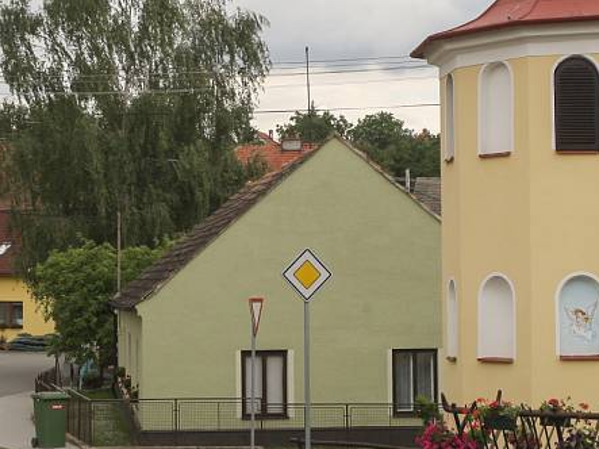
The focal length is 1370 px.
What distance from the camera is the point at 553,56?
1881cm

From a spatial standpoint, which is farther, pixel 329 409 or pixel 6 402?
pixel 6 402

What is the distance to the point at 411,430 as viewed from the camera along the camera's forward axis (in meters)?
30.4

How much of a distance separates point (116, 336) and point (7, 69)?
41.5 ft

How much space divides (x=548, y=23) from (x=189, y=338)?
45.8ft

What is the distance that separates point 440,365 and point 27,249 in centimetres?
2107

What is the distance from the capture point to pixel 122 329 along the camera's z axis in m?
38.0

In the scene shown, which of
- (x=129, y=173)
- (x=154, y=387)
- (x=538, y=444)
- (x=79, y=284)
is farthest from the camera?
(x=129, y=173)

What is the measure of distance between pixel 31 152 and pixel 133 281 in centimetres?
1243

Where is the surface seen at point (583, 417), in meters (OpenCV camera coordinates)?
(2.97, 2.01, 14.36)

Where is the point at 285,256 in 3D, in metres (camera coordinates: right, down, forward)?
(-0.30, 0.71, 30.71)

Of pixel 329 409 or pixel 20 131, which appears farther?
pixel 20 131

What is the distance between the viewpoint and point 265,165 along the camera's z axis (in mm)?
50619

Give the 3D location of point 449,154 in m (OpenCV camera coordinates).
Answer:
(2.21, -1.03, 20.21)

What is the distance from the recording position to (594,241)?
18.6m

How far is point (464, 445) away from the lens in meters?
15.3

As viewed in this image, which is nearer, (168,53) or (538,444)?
(538,444)

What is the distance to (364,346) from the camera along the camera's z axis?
30862 millimetres

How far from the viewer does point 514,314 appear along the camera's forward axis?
745 inches

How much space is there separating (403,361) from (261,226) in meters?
4.42

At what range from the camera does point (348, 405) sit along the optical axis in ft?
99.5

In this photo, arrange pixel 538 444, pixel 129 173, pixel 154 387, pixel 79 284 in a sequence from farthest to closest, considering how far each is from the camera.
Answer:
1. pixel 129 173
2. pixel 79 284
3. pixel 154 387
4. pixel 538 444

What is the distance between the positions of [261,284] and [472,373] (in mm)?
11685
